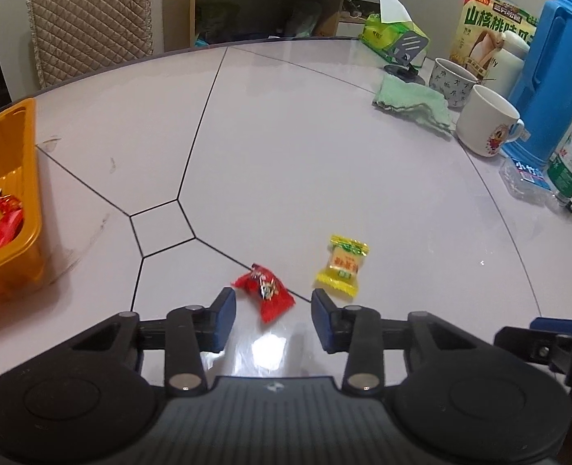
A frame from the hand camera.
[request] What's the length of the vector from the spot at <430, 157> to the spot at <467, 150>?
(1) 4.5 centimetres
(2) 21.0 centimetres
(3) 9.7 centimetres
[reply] 3
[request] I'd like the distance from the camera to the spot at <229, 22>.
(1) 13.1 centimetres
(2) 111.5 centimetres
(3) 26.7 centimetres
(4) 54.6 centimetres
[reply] 2
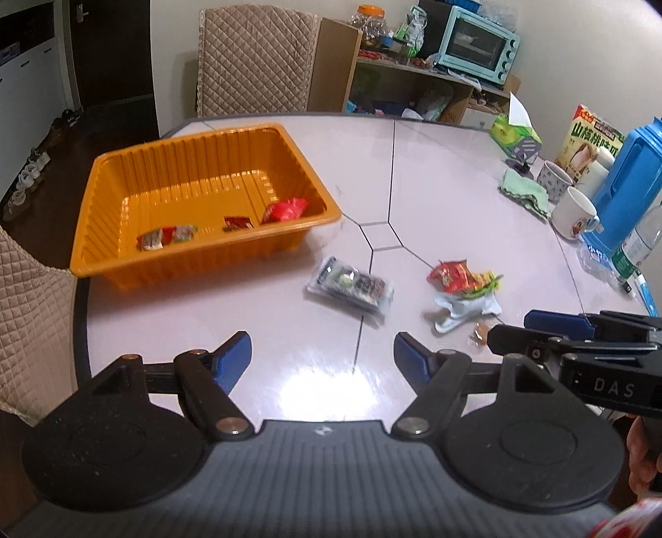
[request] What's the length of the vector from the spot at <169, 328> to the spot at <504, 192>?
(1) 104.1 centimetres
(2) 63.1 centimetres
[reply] 2
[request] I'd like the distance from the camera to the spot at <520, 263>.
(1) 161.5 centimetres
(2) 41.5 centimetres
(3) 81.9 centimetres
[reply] 2
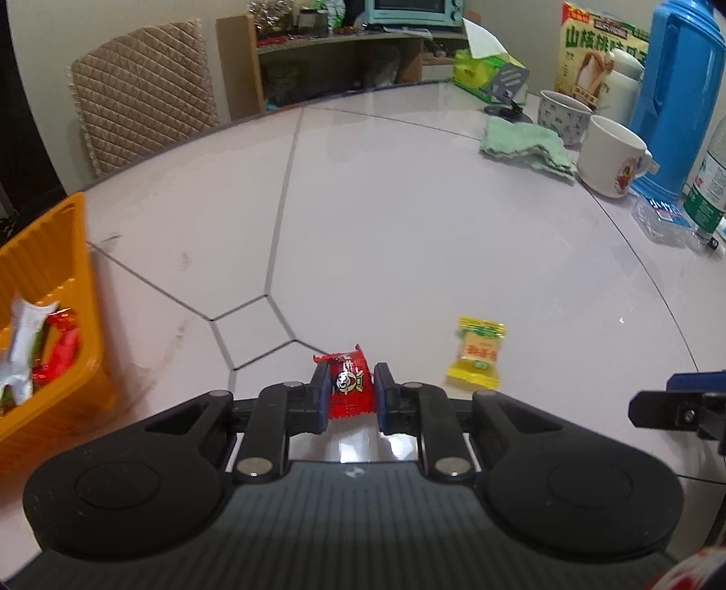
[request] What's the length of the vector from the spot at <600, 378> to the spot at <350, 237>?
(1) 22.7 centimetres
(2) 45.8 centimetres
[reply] 1
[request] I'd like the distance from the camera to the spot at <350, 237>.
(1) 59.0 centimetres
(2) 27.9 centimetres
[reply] 2
